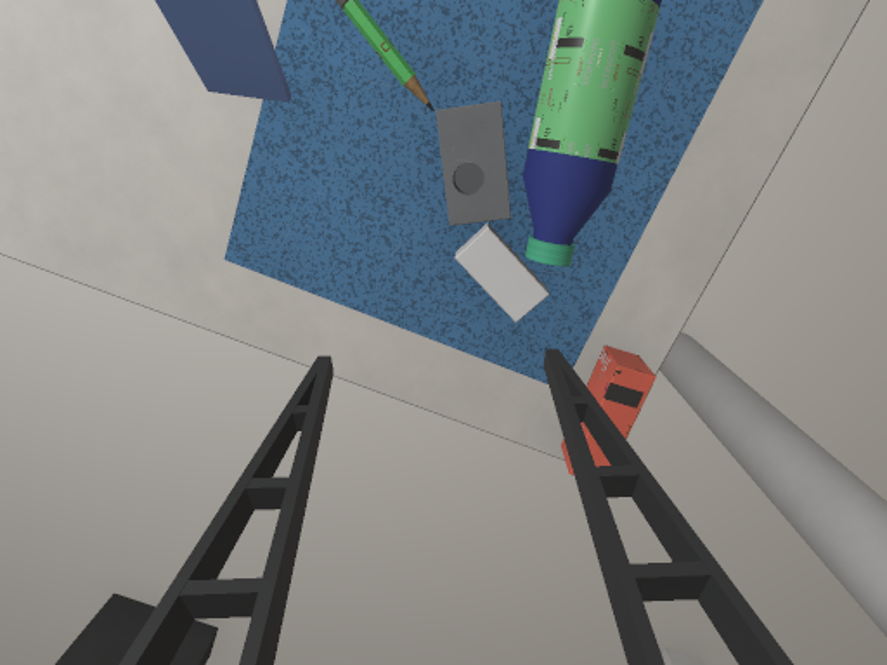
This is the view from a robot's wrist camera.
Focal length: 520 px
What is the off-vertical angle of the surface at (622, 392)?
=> Around 90°
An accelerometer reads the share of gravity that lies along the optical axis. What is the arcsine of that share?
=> Around 71°
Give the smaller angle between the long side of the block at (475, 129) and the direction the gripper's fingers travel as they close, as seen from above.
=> Around 84°
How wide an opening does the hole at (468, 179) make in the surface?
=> Around 2 cm
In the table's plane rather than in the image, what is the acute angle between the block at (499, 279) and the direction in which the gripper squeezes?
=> Around 48°
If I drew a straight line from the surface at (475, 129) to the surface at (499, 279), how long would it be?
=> Around 10 cm
